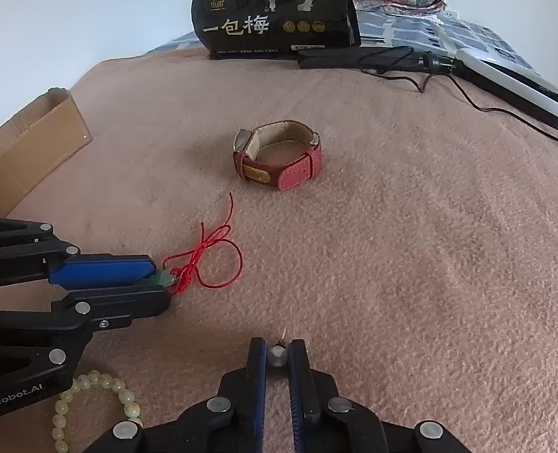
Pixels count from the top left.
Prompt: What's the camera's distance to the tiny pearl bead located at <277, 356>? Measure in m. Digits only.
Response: 0.12

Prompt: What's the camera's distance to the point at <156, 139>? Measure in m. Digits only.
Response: 0.26

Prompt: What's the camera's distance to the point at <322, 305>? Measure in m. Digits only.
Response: 0.13

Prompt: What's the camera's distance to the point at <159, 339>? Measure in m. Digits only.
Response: 0.13

